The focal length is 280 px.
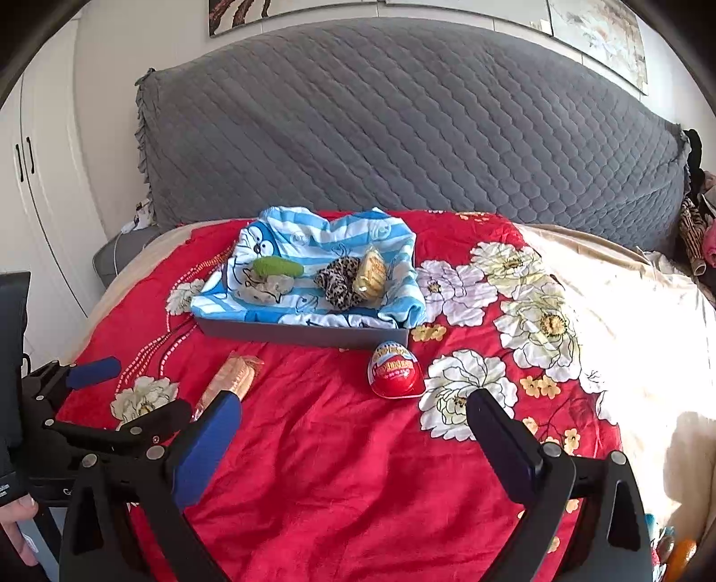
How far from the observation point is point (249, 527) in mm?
172

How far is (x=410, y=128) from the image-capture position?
553mm

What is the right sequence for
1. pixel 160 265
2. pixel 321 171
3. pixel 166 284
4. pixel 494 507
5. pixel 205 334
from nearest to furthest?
pixel 494 507
pixel 205 334
pixel 166 284
pixel 160 265
pixel 321 171

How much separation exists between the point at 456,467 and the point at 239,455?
0.207 m

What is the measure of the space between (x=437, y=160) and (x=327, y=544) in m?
0.748

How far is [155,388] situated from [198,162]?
0.666 meters

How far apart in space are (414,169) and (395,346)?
0.527 metres

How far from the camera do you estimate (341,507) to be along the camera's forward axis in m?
0.188

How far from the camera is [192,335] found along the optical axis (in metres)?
0.367

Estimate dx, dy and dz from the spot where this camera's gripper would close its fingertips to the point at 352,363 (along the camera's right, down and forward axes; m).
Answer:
(-0.005, 0.021, 0.182)

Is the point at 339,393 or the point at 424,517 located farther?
the point at 339,393

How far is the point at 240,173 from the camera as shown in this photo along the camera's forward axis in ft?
2.125

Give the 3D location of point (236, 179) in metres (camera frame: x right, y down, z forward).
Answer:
(-0.336, -0.375, 0.657)

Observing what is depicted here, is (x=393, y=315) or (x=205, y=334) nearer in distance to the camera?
(x=393, y=315)

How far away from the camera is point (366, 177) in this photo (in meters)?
0.636

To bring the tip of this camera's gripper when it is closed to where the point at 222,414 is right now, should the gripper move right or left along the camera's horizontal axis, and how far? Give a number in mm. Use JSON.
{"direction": "left", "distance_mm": 52}

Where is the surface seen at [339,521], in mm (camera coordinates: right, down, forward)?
(-13, 173, 180)

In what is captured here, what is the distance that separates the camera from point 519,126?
49.5 cm

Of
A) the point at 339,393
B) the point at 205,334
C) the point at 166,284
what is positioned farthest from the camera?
the point at 166,284

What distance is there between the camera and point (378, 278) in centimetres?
36.7

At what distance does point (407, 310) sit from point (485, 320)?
0.121 m

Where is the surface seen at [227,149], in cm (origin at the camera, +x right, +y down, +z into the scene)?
(-35.7, -45.4, 60.5)

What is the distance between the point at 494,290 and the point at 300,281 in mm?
300

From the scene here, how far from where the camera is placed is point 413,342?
320 mm

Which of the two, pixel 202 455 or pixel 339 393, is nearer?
pixel 202 455

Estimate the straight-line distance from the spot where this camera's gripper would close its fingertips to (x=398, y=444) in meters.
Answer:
0.140

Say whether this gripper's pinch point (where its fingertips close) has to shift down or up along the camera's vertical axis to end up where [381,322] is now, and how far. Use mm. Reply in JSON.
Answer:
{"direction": "up", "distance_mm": 27}
